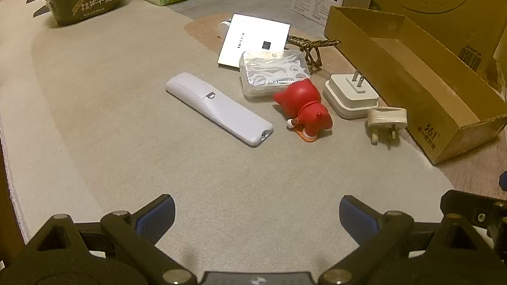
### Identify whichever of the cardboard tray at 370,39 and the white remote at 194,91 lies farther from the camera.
cardboard tray

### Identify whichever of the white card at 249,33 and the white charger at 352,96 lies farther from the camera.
white card

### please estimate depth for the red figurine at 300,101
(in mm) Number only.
298

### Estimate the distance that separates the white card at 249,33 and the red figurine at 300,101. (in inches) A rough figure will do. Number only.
6

